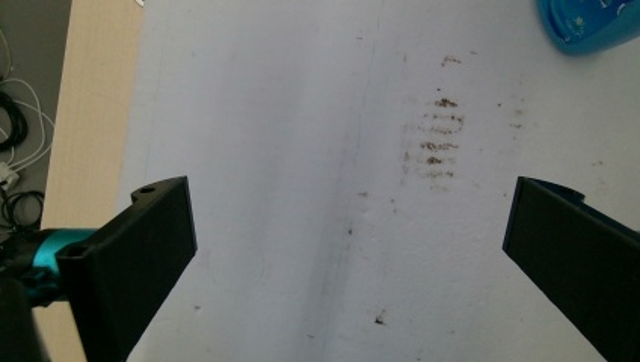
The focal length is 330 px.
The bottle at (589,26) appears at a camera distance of 20.5 cm.
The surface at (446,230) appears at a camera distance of 25.2 cm.
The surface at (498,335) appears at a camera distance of 24.9 cm.
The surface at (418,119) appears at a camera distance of 25.3 cm.
